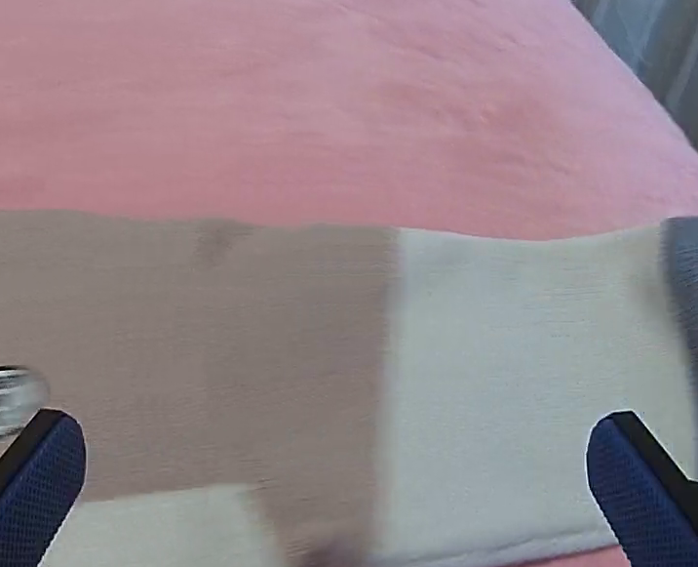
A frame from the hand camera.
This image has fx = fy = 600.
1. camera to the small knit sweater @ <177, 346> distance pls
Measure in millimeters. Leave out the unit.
259
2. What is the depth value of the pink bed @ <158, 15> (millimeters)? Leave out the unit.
421
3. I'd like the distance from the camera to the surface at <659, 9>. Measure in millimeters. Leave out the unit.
884
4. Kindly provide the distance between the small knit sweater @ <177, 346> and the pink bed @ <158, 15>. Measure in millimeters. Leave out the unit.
297
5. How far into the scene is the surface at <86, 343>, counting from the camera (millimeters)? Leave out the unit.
255
